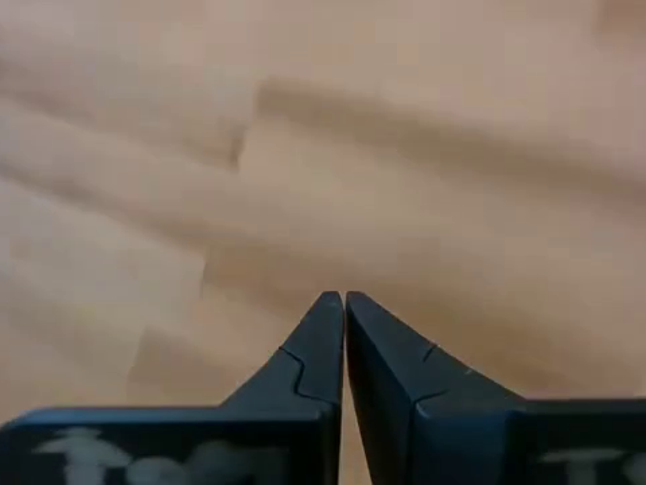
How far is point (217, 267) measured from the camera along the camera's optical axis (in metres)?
0.21

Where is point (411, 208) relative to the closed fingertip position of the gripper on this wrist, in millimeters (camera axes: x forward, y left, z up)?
(79, -31, 32)

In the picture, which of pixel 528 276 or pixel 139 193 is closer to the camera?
pixel 528 276

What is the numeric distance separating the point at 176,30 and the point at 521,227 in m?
0.19

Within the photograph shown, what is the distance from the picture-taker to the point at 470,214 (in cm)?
18.3

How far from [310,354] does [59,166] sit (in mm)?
221

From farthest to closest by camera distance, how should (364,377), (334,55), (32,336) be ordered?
(32,336), (334,55), (364,377)

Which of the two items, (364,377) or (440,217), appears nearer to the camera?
(364,377)

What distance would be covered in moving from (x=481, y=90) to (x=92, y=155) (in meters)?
0.19

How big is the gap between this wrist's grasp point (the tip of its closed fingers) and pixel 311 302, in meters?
0.09

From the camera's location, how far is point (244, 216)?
20.5 centimetres

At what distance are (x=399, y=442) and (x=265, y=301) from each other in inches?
5.43

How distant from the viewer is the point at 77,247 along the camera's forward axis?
225 millimetres

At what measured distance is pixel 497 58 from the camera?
0.603 feet

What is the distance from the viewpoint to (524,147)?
0.588 ft

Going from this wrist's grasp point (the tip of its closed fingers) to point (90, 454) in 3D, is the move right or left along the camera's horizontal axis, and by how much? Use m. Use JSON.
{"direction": "left", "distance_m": 0.025}

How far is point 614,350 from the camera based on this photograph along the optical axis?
168 millimetres

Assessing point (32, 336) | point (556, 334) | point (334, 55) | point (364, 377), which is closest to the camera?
point (364, 377)

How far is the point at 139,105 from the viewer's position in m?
0.22

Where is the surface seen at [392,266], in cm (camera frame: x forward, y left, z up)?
(18.9, -2.9, -1.0)

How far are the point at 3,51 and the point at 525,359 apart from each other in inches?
12.44

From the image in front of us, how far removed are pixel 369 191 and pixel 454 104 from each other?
51 mm

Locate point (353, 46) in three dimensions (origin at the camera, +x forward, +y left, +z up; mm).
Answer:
(198, -14, 89)

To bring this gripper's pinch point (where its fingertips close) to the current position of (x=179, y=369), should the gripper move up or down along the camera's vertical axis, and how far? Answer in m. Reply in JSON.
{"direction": "down", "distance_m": 0.043}

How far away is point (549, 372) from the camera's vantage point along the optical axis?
0.566 feet

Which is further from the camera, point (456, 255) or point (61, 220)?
point (61, 220)

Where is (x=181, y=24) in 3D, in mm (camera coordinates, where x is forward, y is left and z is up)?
(219, 72, 111)
